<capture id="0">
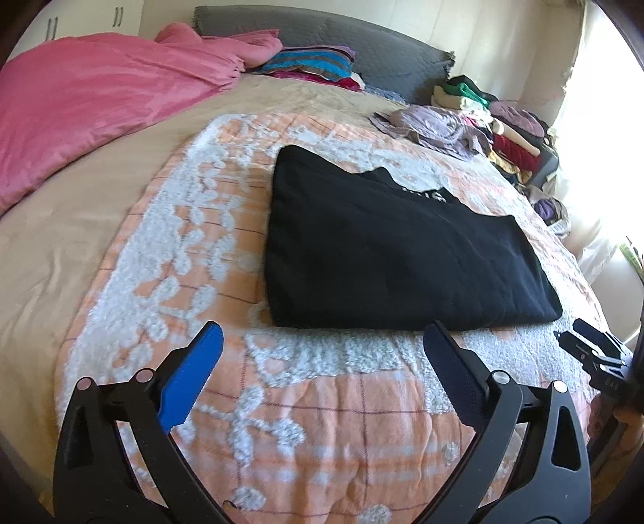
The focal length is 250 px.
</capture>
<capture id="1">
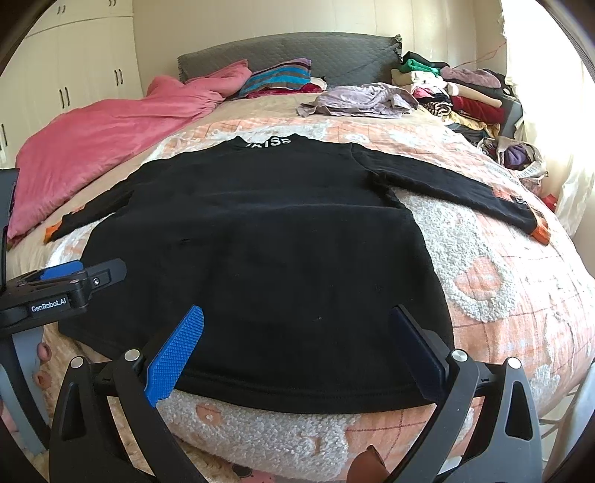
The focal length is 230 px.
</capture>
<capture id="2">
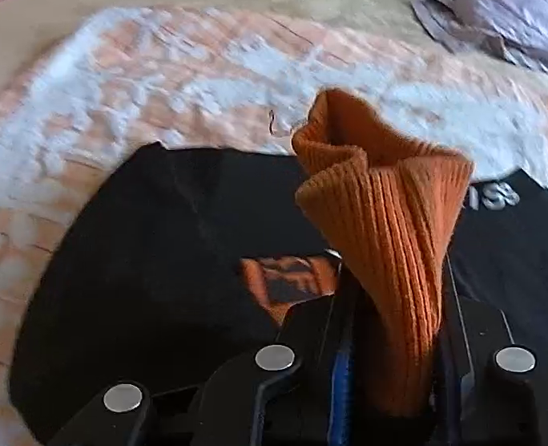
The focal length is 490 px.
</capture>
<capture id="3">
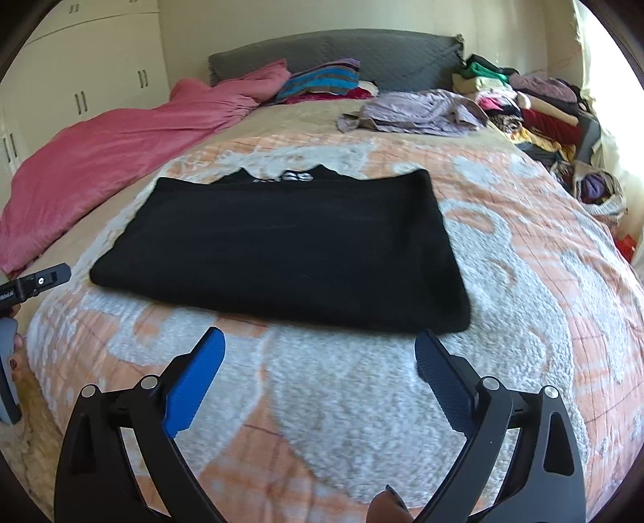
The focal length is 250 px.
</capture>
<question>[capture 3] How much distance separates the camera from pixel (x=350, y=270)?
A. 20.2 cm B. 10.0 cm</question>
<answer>A.</answer>
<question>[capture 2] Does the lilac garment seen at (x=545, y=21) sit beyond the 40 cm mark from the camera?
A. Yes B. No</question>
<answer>A.</answer>
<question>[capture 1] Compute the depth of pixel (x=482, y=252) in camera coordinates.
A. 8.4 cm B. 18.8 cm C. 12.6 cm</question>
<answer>B.</answer>
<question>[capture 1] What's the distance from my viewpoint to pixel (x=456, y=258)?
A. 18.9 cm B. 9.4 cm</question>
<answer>A.</answer>
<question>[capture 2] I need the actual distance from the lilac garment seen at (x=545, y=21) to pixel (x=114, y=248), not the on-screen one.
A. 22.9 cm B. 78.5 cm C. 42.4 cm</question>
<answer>B.</answer>
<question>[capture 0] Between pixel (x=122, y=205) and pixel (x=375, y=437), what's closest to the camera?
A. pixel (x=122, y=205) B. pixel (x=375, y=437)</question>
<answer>B.</answer>
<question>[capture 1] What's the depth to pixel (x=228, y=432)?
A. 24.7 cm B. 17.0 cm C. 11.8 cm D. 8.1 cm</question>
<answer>C.</answer>
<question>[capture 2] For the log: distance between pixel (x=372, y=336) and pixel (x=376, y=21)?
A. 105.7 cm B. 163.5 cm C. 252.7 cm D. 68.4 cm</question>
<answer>D.</answer>
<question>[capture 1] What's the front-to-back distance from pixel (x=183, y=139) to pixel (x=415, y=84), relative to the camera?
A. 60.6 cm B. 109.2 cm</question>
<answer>A.</answer>
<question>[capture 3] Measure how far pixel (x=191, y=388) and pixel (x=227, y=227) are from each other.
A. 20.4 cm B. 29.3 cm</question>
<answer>A.</answer>
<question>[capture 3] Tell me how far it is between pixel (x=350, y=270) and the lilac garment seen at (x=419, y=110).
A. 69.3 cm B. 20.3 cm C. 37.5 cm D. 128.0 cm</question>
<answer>A.</answer>
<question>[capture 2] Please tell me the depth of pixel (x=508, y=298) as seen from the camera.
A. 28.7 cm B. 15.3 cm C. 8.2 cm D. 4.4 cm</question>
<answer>A.</answer>
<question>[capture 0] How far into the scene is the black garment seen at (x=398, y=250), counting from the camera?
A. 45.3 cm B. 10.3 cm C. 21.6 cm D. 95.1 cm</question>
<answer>C.</answer>
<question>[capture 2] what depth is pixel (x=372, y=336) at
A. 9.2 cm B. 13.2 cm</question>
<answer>A.</answer>
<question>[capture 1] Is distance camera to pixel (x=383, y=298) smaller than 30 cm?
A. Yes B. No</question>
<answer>A.</answer>
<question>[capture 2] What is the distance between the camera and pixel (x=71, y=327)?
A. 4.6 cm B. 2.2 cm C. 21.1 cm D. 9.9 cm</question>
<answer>C.</answer>
